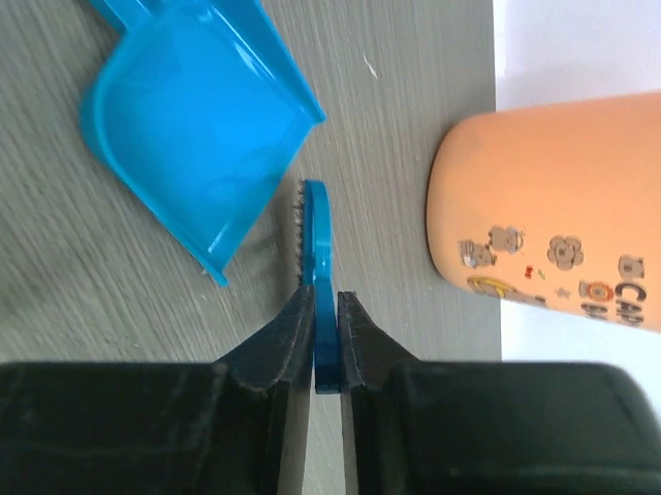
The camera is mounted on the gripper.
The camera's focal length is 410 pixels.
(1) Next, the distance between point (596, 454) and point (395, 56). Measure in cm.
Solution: about 37.0 centimetres
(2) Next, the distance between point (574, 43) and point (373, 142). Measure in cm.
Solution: about 38.7 centimetres
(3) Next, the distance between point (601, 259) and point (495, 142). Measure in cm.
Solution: about 14.0 centimetres
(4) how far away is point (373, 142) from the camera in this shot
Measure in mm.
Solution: about 338 millimetres
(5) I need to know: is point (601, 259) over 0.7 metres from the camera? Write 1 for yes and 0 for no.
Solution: 0
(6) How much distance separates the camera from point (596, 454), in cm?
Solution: about 3.0 centimetres
